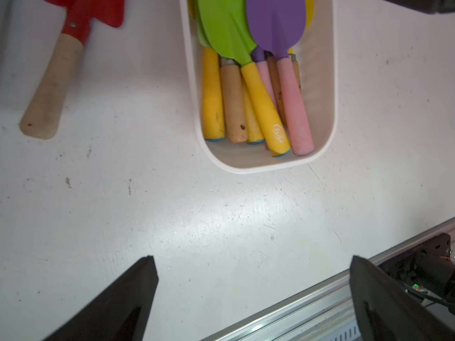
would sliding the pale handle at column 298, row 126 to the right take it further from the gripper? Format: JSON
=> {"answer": true}
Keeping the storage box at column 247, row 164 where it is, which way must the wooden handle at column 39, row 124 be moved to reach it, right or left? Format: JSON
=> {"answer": "right"}
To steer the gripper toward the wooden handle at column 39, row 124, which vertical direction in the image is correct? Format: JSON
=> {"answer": "up"}
